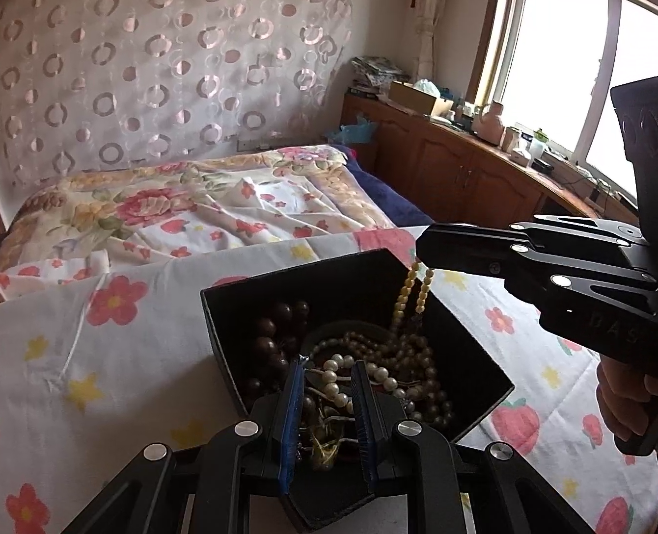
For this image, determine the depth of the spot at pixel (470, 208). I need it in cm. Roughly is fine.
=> The camera is 133 cm from the spot at pixel (470, 208).
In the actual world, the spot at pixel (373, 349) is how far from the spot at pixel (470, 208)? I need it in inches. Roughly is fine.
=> Approximately 54 in.
